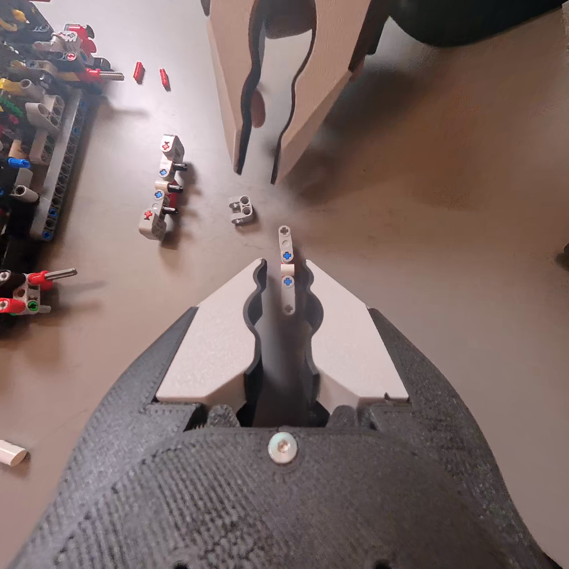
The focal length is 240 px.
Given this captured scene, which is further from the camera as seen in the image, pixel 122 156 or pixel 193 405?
pixel 122 156

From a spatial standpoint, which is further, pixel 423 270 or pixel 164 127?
pixel 164 127

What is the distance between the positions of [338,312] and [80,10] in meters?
0.34

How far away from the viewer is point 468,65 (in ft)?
0.64

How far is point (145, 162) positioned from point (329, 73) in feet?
0.46

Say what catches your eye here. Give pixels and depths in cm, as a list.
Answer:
- thin grey beam [285, 243]: 14.8 cm

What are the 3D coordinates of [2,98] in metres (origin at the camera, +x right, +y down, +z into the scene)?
(-0.178, -0.118, 0.151)

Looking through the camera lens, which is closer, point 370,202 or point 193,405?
point 193,405

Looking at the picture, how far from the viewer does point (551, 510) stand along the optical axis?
13.0 centimetres

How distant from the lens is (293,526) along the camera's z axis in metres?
0.04

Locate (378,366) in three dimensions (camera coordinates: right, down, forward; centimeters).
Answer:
(2.8, 2.5, 7.2)

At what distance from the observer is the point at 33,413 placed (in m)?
0.14

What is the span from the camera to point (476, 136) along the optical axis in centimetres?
18.1

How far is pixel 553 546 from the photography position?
12.7 cm

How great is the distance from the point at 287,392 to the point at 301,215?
116mm

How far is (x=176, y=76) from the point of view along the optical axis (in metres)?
0.19

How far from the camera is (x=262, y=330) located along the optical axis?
15.1 cm

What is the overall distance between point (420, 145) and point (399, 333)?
0.547ft
